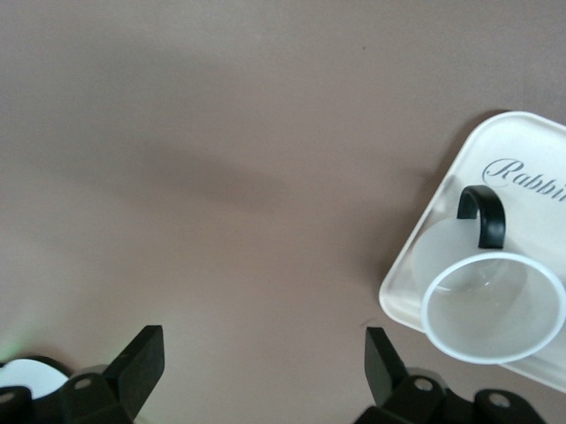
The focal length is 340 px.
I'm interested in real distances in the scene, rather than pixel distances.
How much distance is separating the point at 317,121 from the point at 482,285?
22.0 centimetres

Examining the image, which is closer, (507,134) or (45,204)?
(507,134)

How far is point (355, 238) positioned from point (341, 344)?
0.133 m

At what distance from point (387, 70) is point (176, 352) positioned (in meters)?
0.406

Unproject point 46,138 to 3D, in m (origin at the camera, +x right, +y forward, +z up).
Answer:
(-0.256, 0.363, 0.083)

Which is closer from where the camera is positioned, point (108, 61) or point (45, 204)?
point (108, 61)

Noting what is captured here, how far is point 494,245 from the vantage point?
9.25 inches

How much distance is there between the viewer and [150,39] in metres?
0.305

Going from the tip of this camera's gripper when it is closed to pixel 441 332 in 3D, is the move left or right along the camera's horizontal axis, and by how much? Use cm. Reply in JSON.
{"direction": "right", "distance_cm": 13.5}

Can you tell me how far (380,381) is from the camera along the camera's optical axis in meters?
0.125

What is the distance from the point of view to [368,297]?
0.359 metres

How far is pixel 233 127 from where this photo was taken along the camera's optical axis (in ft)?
1.052

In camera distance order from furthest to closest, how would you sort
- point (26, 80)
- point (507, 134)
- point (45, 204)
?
point (45, 204) > point (26, 80) > point (507, 134)

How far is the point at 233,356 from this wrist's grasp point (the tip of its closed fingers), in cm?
29.0

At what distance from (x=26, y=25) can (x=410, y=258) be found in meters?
0.427

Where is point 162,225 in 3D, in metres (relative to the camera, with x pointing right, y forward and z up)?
(-0.135, 0.375, -0.011)

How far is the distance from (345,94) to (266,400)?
0.383 metres

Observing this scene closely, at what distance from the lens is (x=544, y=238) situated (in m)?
0.302

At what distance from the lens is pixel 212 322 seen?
41.2cm

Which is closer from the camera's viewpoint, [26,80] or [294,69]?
[294,69]

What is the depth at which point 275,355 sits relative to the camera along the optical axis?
41.2 centimetres

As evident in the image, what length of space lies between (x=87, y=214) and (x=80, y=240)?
1.59 inches

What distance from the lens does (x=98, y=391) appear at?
10.0cm

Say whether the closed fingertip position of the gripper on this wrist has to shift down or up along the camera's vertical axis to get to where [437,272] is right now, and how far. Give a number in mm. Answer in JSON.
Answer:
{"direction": "up", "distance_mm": 21}

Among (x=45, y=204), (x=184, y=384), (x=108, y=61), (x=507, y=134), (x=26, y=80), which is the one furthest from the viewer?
(x=184, y=384)

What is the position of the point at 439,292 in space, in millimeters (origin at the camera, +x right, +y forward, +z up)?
(150, 332, -75)

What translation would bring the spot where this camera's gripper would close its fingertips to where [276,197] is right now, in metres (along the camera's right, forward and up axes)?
(0.001, 0.174, 0.080)
